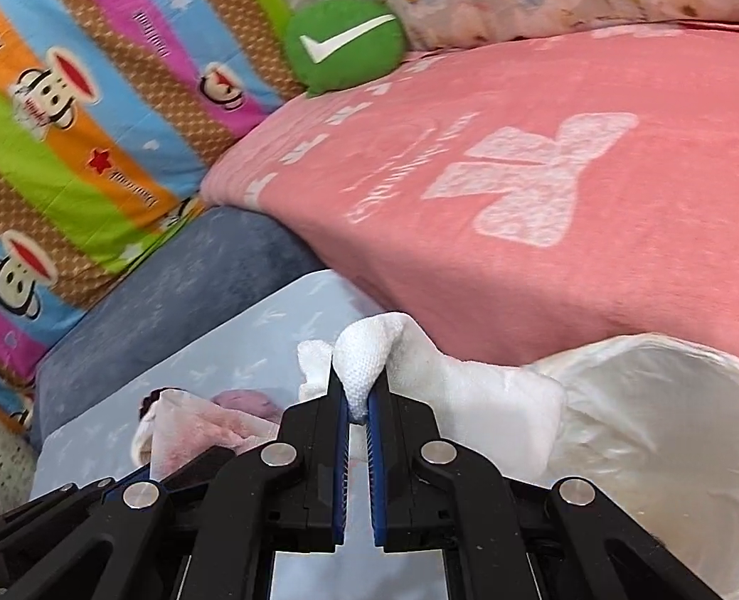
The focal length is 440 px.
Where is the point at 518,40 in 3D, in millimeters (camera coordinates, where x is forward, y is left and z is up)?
(893, -368, 623)

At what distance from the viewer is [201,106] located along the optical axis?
3.379 feet

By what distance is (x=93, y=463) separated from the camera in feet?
1.757

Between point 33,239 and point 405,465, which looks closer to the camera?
point 405,465

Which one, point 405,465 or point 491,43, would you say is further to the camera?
point 491,43

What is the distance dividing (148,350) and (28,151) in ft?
1.870

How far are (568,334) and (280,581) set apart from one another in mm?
334

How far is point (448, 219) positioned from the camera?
1.596ft

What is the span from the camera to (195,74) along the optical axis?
98.5 centimetres

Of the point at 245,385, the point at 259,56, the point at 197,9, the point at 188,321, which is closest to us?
the point at 245,385

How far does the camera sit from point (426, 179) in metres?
0.579

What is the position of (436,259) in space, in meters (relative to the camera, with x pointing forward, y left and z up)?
(0.479, -0.073, 0.043)

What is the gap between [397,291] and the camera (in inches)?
24.27

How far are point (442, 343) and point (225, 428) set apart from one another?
46.9cm

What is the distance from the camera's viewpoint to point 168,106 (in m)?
0.968

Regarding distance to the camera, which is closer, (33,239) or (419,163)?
(419,163)

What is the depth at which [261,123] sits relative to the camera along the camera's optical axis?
116.6cm

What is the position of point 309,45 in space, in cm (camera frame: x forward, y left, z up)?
(110.1, 17.1, 72.2)

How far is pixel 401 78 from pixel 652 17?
61.0cm

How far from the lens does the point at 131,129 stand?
0.921 m

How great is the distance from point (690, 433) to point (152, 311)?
91.8cm

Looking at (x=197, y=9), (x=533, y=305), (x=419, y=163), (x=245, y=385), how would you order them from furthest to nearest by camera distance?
(x=197, y=9), (x=419, y=163), (x=245, y=385), (x=533, y=305)

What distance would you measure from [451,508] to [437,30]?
1208 millimetres
